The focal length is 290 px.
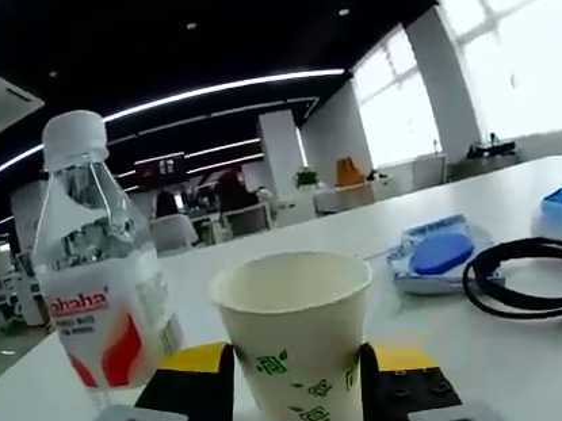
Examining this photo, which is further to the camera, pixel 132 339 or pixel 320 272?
pixel 320 272

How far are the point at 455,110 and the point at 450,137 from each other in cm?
32.0

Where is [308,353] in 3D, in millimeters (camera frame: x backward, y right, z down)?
(-94, 9, 51)

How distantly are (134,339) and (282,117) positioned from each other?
5.679 meters

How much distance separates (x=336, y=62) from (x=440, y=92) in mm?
2314

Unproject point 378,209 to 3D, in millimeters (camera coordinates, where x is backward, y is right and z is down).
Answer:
(-864, 302, -4)

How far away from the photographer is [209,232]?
312.8cm

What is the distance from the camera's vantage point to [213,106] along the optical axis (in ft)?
16.205

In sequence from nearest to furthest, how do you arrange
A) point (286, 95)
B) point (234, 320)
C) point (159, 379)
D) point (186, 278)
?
point (159, 379) → point (234, 320) → point (186, 278) → point (286, 95)

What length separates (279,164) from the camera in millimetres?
5371

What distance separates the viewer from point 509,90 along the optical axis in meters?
1.845

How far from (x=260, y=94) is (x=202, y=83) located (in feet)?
4.045

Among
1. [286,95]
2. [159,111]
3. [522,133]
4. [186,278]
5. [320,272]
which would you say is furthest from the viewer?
[286,95]

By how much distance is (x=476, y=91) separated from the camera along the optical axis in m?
2.267

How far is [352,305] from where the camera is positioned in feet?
0.320

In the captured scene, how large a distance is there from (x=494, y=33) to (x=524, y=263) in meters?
2.910

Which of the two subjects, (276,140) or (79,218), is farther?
(276,140)

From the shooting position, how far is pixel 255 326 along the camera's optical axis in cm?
9.5

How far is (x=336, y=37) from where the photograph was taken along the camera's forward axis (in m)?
3.792

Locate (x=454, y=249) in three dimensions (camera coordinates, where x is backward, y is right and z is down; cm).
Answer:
(-27.9, 19.2, 4.4)

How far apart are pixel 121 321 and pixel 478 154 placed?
8.654 feet

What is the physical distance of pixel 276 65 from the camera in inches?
169.59

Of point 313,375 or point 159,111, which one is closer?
point 313,375
